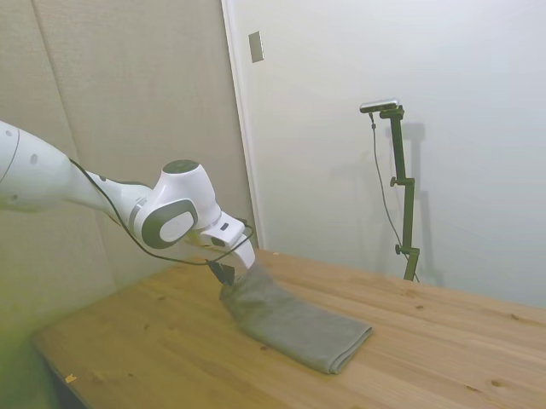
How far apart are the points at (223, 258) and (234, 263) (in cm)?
2.7
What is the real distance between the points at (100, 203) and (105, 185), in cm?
3.5
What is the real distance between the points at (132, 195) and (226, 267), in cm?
27.2
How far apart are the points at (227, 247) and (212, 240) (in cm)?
3.5
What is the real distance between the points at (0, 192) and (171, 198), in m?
0.250
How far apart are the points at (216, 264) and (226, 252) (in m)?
0.089
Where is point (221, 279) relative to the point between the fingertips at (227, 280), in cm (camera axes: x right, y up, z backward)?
-1.3, 0.8, 1.4
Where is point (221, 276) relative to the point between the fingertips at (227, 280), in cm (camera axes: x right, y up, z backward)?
-1.3, 1.4, 1.6
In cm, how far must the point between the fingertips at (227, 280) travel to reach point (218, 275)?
3.2
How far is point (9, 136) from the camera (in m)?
0.410
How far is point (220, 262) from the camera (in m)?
0.782
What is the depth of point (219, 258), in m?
0.757
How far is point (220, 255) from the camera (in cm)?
74.7
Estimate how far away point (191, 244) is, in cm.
77.7
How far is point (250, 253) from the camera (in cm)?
72.8
